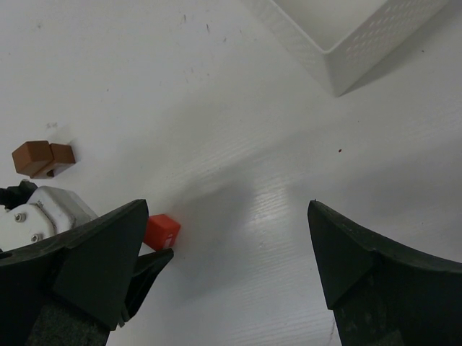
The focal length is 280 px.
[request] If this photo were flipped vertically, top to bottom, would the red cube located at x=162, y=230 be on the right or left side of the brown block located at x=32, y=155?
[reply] right
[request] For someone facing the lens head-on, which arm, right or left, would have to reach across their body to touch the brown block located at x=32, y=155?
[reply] left
